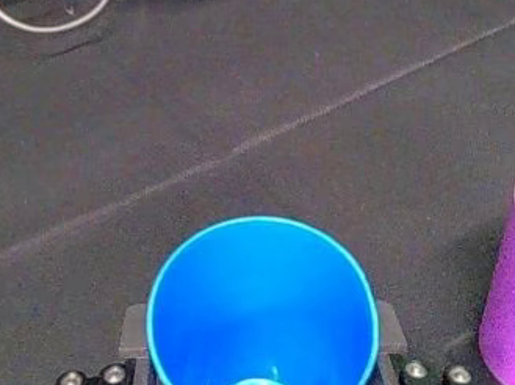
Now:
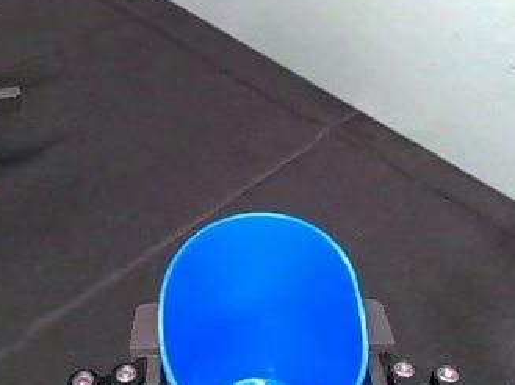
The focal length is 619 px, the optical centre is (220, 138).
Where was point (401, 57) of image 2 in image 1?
out of view
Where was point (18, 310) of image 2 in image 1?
[220, 128]
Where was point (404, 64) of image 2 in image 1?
out of view
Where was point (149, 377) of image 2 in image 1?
on the gripper
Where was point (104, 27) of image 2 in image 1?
out of view
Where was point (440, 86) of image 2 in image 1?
out of view
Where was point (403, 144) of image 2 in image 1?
out of view
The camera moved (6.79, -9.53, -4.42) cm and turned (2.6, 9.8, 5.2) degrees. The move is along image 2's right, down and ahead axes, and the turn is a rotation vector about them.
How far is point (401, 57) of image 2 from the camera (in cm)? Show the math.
Same point in image 1: out of view, so can't triangulate
Depth ≈ 83.2 cm
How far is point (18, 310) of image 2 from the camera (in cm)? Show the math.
Same point in image 1: (220, 128)
Lens distortion: small
With the camera's turn undone = (220, 128) rotated by (-2.6, -9.8, -5.2) degrees = (114, 161)
Parallax in y = 161 - 310 = -149 px
Pixels from centre = 161 - 138 = 23 px
Depth = (focal length × move down - pixels from centre × move ahead) / parallax = (619 × (-9.53) - 23 × (-4.42)) / (-149) = (-5899.07 - (-101.66)) / (-149) = -5797.41 / (-149) = 38.9 cm
